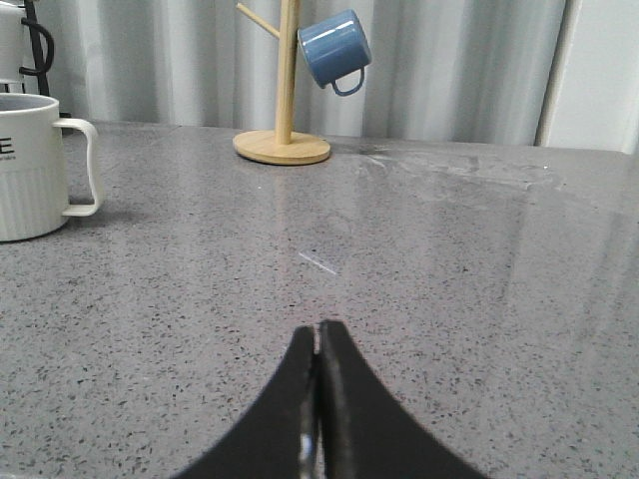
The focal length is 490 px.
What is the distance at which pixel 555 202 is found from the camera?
52.0cm

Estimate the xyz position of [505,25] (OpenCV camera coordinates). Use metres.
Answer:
(0.276, -0.296, 0.723)

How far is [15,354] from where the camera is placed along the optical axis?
25.2 cm

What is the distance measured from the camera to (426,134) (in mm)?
790

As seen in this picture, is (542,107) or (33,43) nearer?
(33,43)

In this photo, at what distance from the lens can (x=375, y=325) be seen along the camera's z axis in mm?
292

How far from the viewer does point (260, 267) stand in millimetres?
351

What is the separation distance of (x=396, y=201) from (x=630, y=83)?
0.469 metres

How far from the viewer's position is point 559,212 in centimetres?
49.4

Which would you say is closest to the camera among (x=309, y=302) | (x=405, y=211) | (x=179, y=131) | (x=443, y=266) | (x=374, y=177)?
(x=309, y=302)

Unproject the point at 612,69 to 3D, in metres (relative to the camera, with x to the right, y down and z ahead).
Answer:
(0.424, -0.228, 0.711)

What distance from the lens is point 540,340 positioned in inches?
11.34

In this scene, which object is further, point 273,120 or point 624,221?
point 273,120

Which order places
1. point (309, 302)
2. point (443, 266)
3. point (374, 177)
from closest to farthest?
1. point (309, 302)
2. point (443, 266)
3. point (374, 177)

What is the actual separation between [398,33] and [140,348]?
0.639 meters

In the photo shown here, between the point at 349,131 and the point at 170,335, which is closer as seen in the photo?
the point at 170,335

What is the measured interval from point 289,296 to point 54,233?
0.665 feet

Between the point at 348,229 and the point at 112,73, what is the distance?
20.78 inches

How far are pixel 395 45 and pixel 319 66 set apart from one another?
9.43 inches

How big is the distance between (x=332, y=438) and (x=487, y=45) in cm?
76.7

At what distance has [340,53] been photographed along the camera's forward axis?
1.831 feet

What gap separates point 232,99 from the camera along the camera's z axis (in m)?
0.791

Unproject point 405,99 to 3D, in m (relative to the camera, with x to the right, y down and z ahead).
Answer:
(0.141, -0.204, 0.780)
